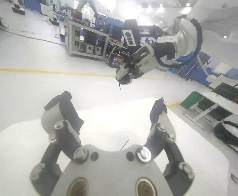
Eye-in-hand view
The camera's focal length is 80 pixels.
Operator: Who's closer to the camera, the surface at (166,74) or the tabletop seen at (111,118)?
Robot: tabletop seen at (111,118)
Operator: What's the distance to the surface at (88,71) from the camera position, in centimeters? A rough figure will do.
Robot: 230
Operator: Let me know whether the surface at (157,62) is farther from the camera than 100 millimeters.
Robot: yes
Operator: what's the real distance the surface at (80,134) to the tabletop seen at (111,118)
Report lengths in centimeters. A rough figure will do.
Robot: 18
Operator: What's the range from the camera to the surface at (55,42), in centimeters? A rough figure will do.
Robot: 332
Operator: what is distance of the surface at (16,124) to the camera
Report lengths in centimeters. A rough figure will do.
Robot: 31
